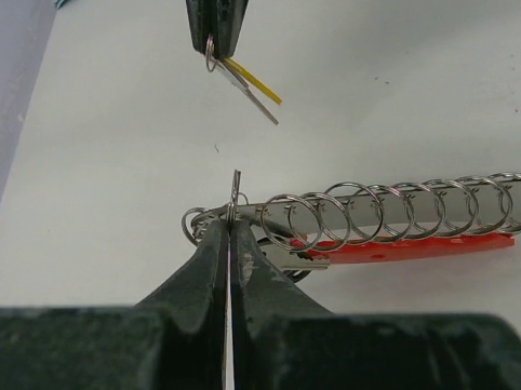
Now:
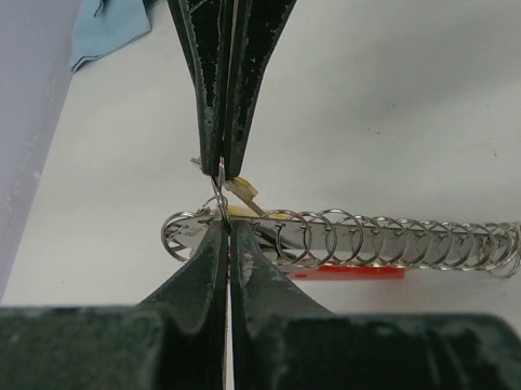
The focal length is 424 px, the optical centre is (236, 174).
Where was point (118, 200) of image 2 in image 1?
[107, 149]
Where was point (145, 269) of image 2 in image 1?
[136, 223]
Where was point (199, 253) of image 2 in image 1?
on the gripper
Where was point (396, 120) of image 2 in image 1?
[416, 73]
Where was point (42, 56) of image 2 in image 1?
out of view
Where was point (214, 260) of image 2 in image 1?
on the gripper
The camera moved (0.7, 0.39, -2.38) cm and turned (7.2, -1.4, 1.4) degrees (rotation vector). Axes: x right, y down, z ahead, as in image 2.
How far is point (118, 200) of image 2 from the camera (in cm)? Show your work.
Same point in image 1: (107, 149)
Lens distortion: small
Without the rotation = (107, 149) rotated by (-7.2, 1.4, -1.4) degrees = (118, 205)
Disparity in y = 205 - 200 = 5 px, too small to triangulate
Depth by eye ≈ 46.1 cm
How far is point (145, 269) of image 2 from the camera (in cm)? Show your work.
Same point in image 1: (136, 223)
Lens distortion: small
Without the rotation = (136, 223) rotated by (-7.2, 1.4, -1.4) degrees = (147, 280)
Disparity in y = 280 - 269 = 11 px
Pixels from centre = 280 - 174 = 106 px
Depth = (focal length × move down - pixels from centre × move ahead) / disparity = (424 × 0.39 - 106 × (-2.38)) / 11 = (165.36 - (-252.28)) / 11 = 417.64 / 11 = 38.0 cm
